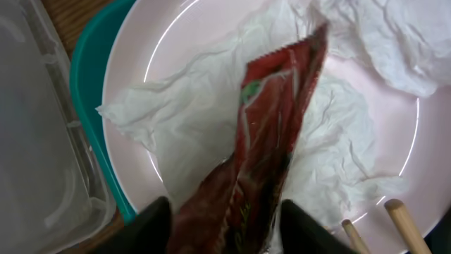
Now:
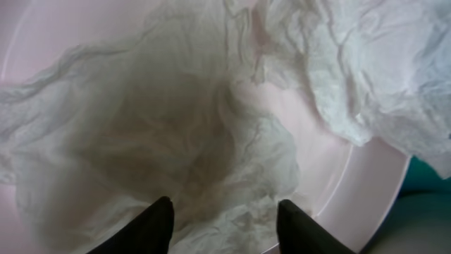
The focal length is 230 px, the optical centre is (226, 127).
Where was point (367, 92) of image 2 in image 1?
[418, 42]
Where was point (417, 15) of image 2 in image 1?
out of view
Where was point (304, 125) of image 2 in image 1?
[368, 88]
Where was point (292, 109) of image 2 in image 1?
[355, 76]
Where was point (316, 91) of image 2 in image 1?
[371, 52]
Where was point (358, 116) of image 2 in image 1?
[416, 67]
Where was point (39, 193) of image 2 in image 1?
[167, 160]
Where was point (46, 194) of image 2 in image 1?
[171, 161]
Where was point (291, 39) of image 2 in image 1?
[344, 14]
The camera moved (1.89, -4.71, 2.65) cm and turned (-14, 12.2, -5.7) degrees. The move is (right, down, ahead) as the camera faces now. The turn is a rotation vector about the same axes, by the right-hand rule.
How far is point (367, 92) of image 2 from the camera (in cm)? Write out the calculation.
Match in image 1: (418, 42)
Lens distortion: small
Corrected for the turn = (418, 42) rotated by (14, -12.2, 5.7) degrees = (371, 7)
Parallax in y = 7 - 92 = -85 px
Pixels from centre = 7 - 127 = -120 px
Depth = (focal length · move down - pixels from centre · move ahead) / parallax = (230 · (-4.71) - (-120) · 2.65) / (-85) = (-1083.3 - (-318)) / (-85) = -765.3 / (-85) = 9.0 cm
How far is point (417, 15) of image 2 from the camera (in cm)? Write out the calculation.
Match in image 1: out of view, so can't triangulate
Depth ≈ 8.0 cm
